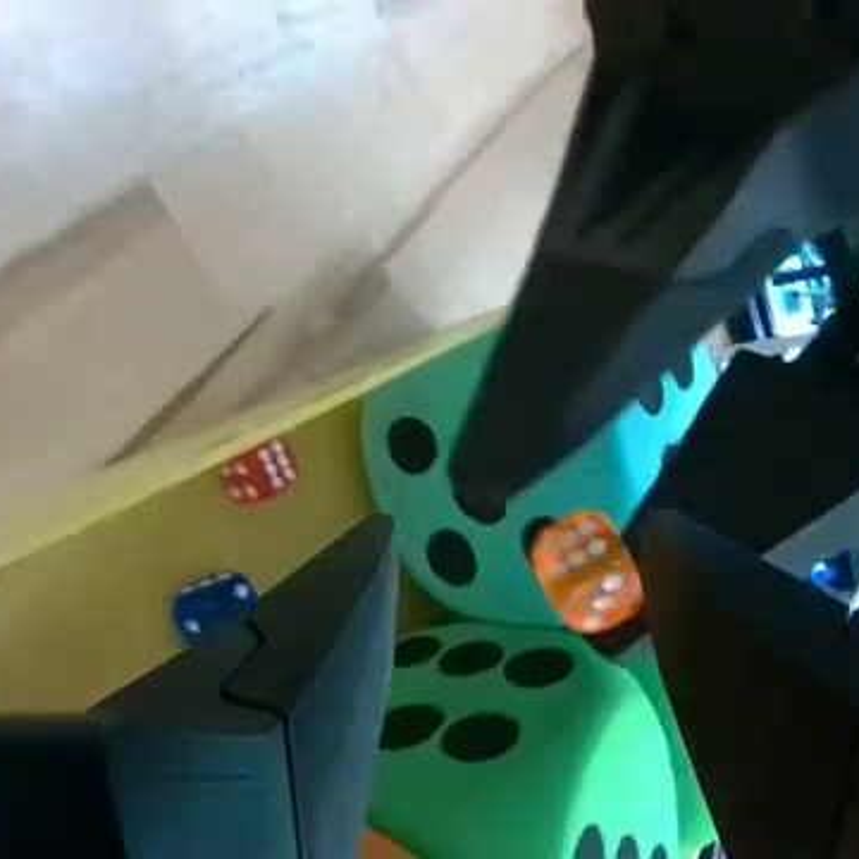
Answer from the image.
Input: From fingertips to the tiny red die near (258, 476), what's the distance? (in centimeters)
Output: 10.4 cm.
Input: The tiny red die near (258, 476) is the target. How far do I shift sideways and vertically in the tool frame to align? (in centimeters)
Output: 6.1 cm left; 2.3 cm down.
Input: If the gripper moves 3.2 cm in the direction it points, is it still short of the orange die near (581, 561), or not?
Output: Nope.
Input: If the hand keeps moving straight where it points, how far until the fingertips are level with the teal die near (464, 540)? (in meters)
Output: 0.093 m.
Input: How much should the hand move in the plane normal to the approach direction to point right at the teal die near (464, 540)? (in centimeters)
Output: 1.0 cm left; 4.7 cm down.
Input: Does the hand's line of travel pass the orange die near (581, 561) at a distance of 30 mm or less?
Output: Yep.
